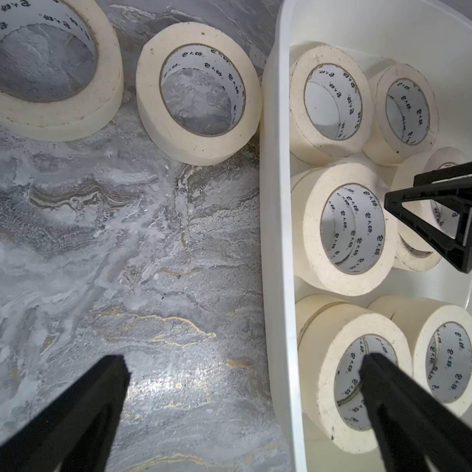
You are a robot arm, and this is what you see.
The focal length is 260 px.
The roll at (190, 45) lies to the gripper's left.
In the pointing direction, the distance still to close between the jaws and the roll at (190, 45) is 8.5in.
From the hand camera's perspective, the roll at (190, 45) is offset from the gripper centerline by 4.5in up.
